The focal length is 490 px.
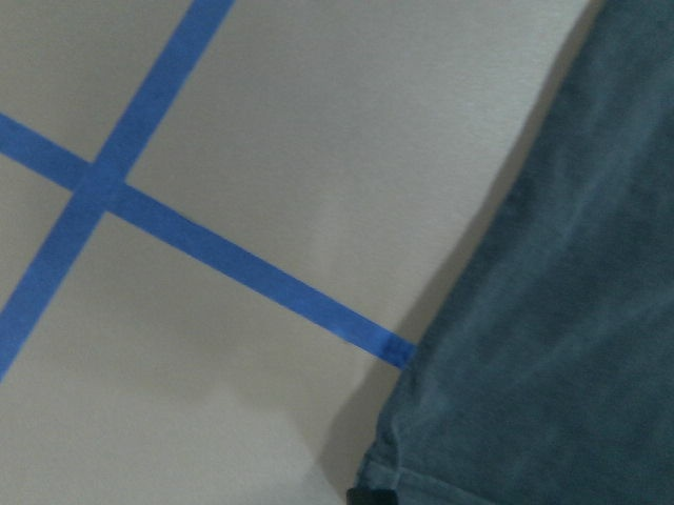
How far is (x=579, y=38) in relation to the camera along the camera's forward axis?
0.175 m

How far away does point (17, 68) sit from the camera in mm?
139

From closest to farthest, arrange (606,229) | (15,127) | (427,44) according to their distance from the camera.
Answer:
(15,127) → (427,44) → (606,229)

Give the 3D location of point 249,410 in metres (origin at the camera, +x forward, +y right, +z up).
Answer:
(0.162, -0.029, -0.052)

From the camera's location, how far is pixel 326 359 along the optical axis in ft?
0.547

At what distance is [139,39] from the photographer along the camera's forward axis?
0.145 metres

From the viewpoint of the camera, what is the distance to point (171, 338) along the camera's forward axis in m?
0.155

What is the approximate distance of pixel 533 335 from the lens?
0.583ft

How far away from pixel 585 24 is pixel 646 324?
0.114 metres

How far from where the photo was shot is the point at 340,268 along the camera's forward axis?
165mm

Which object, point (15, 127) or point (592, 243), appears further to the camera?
point (592, 243)

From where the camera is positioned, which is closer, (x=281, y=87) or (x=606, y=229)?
(x=281, y=87)

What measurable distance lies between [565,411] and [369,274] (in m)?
0.093

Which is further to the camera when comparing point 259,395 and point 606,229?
point 606,229

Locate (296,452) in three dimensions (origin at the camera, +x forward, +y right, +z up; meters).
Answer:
(0.167, -0.014, -0.068)

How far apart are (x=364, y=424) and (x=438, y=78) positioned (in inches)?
4.79

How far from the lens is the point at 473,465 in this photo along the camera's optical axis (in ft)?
0.584

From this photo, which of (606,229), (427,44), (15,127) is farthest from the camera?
(606,229)

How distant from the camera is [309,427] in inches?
6.59

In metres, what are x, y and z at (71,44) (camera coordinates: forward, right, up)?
(0.141, -0.077, 0.061)

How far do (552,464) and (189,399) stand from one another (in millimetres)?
135

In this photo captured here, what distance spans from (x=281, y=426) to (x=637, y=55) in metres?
0.184

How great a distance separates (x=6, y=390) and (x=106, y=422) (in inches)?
1.19
